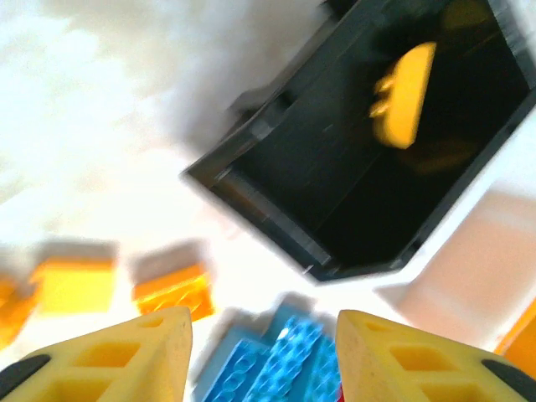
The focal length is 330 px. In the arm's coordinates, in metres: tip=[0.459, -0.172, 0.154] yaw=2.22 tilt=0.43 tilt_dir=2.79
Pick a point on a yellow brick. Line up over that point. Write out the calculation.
Yellow brick: pixel (75, 286)
Going straight down, the gripper lands at: (190, 211)
Gap right in the picture ≈ -0.070 m
Gap up in the picture ≈ -0.036 m
Picture right, in the arm's axes = (cos(yaw), sin(yaw)) = (cos(2.22), sin(2.22)) = (-0.605, 0.797)
Picture up, in the arm's axes = (-sin(yaw), cos(yaw)) = (-0.797, -0.605)
Move = gap right × picture right + gap up × picture up = -0.070 × (-0.605, 0.797) + (-0.036) × (-0.797, -0.605) = (0.071, -0.034) m
New position = tip + move = (0.459, -0.172) + (0.071, -0.034) = (0.530, -0.206) m
Length of the move = √(0.071² + (-0.034)²) = 0.079 m
Already lined up (within 0.02 m)? 0.079 ≥ 0.02, so no
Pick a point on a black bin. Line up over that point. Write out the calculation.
Black bin: pixel (350, 204)
Going straight down, the gripper lands at: (190, 211)
Gap right in the picture ≈ 0.114 m
Gap up in the picture ≈ 0.000 m
Picture right, in the arm's axes = (cos(yaw), sin(yaw)) = (cos(2.22), sin(2.22)) = (-0.605, 0.797)
Picture up, in the arm's axes = (-sin(yaw), cos(yaw)) = (-0.797, -0.605)
Move = gap right × picture right + gap up × picture up = 0.114 × (-0.605, 0.797) + 0.000 × (-0.797, -0.605) = (-0.069, 0.091) m
New position = tip + move = (0.459, -0.172) + (-0.069, 0.091) = (0.390, -0.081) m
Length of the move = √((-0.069)² + 0.091²) = 0.114 m
Already lined up (within 0.02 m)? 0.114 ≥ 0.02, so no
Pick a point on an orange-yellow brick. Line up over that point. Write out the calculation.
Orange-yellow brick: pixel (185, 288)
Going straight down, the gripper lands at: (190, 211)
Gap right in the picture ≈ -0.007 m
Gap up in the picture ≈ -0.045 m
Picture right, in the arm's axes = (cos(yaw), sin(yaw)) = (cos(2.22), sin(2.22)) = (-0.605, 0.797)
Picture up, in the arm's axes = (-sin(yaw), cos(yaw)) = (-0.797, -0.605)
Move = gap right × picture right + gap up × picture up = -0.007 × (-0.605, 0.797) + (-0.045) × (-0.797, -0.605) = (0.040, 0.022) m
New position = tip + move = (0.459, -0.172) + (0.040, 0.022) = (0.499, -0.150) m
Length of the move = √(0.040² + 0.022²) = 0.046 m
Already lined up (within 0.02 m)? 0.046 ≥ 0.02, so no
